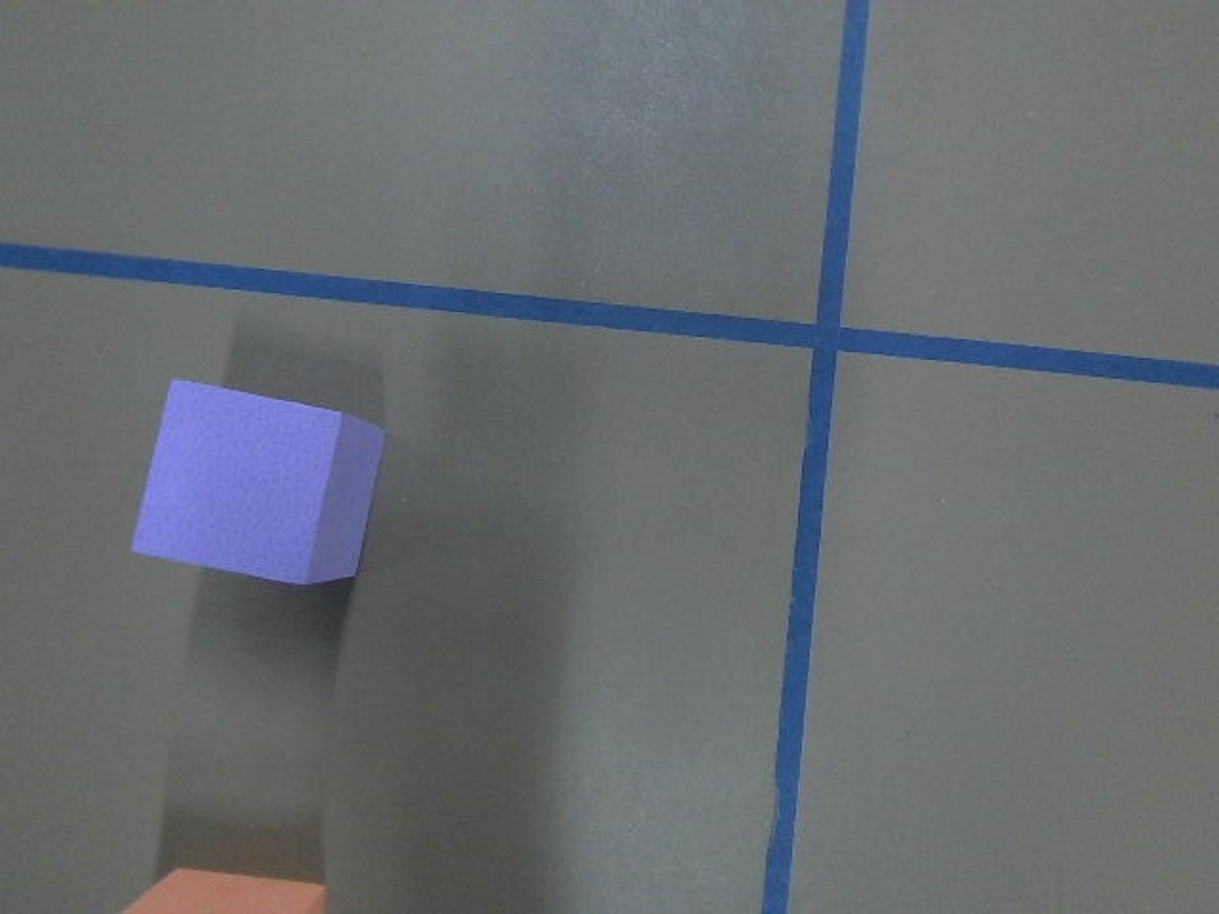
**Is the purple block at (259, 480)'s width under 15 centimetres?
1: No
2: Yes**
2

